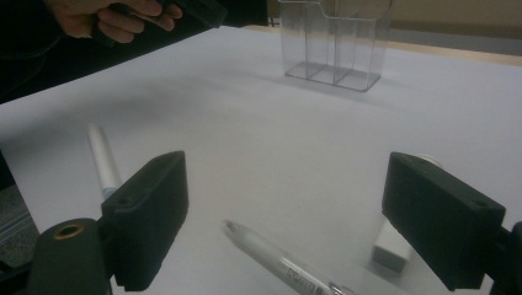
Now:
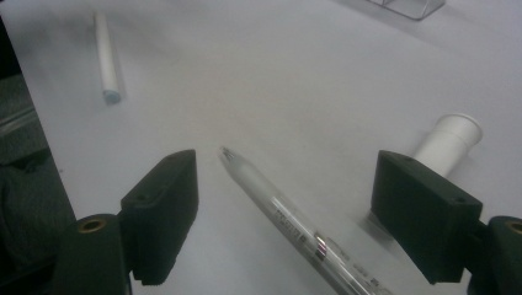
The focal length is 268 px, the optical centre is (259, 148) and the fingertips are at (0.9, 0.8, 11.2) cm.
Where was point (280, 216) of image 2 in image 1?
[293, 274]
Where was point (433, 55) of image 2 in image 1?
[386, 115]
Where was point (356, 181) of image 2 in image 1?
[353, 228]
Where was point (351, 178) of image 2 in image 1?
[348, 227]
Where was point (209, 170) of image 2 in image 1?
[216, 244]
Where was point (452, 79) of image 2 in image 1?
[407, 130]
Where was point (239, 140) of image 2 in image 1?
[239, 212]
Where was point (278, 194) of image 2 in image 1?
[286, 254]
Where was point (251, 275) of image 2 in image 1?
out of view
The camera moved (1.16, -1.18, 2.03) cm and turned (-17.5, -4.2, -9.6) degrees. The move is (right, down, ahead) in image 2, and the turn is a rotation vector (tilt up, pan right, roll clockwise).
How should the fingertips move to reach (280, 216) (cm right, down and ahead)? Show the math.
Match in image 1: (293, 274)
Lens distortion: small
Without the rotation = (293, 274) rotated by (17.5, 4.2, 9.6) degrees = (296, 190)
Parallax in y = 190 - 216 = -26 px
Pixels from centre = 190 - 148 = 42 px
Depth = (focal length × move down - pixels from centre × move ahead) / parallax = (268 × (-1.18) - 42 × 2.03) / (-26) = (-316.24 - 85.26) / (-26) = -401.5 / (-26) = 15.4 cm
Right of the camera = (x - centre x) × depth / focal length = (280 - 259) × 15.4 / 268 = 1.2 cm
Down from the camera = (y - centre y) × depth / focal length = (216 - 148) × 15.4 / 268 = 3.9 cm
From the fingertips = (right, down, depth) - fingertips = (1.2, 3.9, 15.4) - (0.9, 0.8, 11.2) = (0.3, 3.1, 4.2) cm
Is that point where the fingertips would close? no
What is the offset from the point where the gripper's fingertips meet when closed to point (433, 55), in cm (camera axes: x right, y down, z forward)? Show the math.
Match in image 1: (386, 115)
Lens distortion: small
Without the rotation = (386, 115) rotated by (17.5, 4.2, 9.6) degrees = (434, 50)
Parallax in y = 50 - 55 = -5 px, too small to triangulate
Depth by eye ≈ 24.0 cm
Right of the camera ≈ 15.8 cm
Down from the camera ≈ -8.4 cm
From the fingertips = (right, down, depth) - fingertips = (15.8, -8.4, 24.0) - (0.9, 0.8, 11.2) = (14.9, -9.2, 12.8) cm
Is that point where the fingertips would close? no
